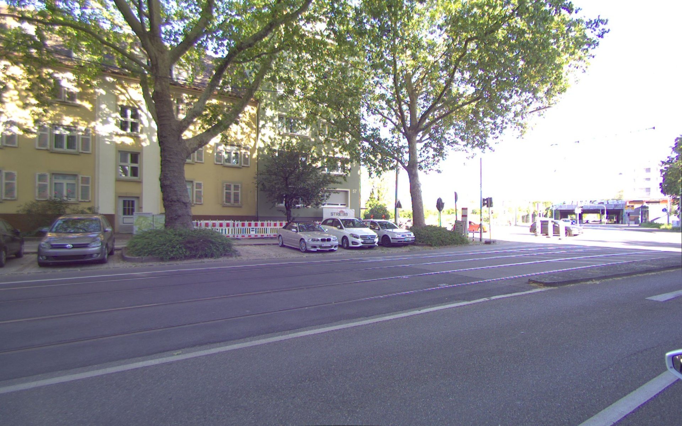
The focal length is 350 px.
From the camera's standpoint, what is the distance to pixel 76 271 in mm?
9037

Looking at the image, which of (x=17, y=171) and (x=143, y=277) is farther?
(x=17, y=171)

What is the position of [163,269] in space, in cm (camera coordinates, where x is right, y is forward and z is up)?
(-467, 908, -136)

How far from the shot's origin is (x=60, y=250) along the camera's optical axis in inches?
417

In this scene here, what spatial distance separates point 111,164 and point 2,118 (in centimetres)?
560

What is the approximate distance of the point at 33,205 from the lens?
18965mm

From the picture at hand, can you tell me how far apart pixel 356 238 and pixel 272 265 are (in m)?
7.73

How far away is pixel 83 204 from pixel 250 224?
10.8 m

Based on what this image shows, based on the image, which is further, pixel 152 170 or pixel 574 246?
pixel 152 170

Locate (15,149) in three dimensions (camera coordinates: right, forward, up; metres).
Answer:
(-19.04, 20.27, 3.70)

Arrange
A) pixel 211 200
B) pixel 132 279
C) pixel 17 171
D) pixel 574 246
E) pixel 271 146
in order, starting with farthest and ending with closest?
pixel 271 146 → pixel 211 200 → pixel 17 171 → pixel 574 246 → pixel 132 279

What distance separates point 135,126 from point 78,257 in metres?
15.5

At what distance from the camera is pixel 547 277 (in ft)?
25.2

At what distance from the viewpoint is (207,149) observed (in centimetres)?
2602

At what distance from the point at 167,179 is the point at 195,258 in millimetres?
3656

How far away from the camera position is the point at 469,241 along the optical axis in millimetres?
21445

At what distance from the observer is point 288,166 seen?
88.4ft

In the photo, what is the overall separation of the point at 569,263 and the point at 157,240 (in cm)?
1390

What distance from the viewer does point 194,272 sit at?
335 inches

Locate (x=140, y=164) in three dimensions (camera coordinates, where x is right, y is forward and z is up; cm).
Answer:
(-1365, 2354, 328)

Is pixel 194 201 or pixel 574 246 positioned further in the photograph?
pixel 194 201

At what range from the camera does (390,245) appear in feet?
60.6

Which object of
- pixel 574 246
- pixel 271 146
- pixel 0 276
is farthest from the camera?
pixel 271 146
